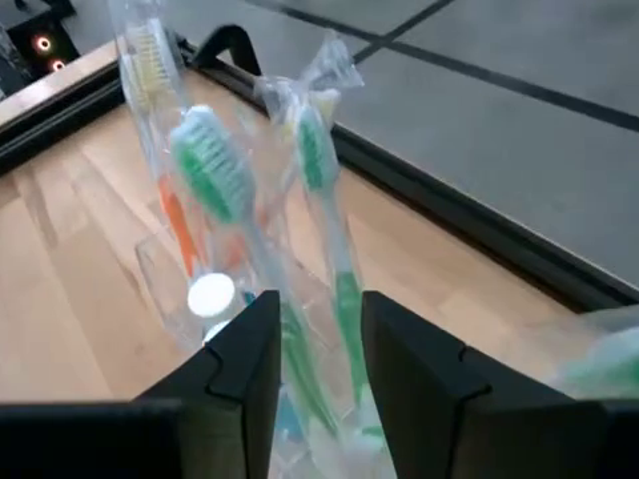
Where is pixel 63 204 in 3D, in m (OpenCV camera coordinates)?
(-0.252, -0.035, 0.404)

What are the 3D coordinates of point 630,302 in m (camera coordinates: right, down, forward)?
(0.163, 0.033, 0.239)

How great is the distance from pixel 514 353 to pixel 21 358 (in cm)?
33.1

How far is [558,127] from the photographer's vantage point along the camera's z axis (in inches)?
61.30

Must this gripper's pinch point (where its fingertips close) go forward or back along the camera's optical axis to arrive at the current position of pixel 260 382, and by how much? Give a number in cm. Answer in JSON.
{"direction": "back", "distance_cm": 4.3}

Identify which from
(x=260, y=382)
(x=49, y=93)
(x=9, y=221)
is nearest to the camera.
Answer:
(x=260, y=382)

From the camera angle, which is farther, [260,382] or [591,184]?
[591,184]

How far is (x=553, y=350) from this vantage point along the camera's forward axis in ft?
0.798

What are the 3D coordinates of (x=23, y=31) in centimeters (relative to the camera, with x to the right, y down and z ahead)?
(-136.3, -96.0, 186.2)

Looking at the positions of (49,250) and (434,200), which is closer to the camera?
(434,200)

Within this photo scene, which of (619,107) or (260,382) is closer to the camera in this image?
(260,382)

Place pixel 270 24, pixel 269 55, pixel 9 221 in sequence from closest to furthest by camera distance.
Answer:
pixel 9 221 < pixel 269 55 < pixel 270 24

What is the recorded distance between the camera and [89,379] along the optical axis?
0.919 feet

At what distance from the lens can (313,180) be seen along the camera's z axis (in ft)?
0.492

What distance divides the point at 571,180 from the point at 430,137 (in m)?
0.480

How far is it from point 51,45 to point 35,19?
0.417 ft

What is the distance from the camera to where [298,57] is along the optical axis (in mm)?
2175

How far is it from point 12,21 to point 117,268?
7.360 feet

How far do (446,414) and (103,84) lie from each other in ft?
1.910

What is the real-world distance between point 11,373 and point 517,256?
0.353 m

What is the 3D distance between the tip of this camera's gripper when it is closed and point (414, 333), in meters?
0.031

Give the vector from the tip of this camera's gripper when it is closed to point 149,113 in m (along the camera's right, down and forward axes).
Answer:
(-0.089, -0.082, 0.104)

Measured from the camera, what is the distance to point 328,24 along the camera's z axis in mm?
2338

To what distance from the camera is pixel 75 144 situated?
0.467 meters

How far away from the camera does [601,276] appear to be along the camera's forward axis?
250 mm

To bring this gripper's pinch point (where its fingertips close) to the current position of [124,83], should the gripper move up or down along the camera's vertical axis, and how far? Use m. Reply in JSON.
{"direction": "up", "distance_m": 0.100}

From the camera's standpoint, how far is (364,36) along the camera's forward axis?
2.178 metres
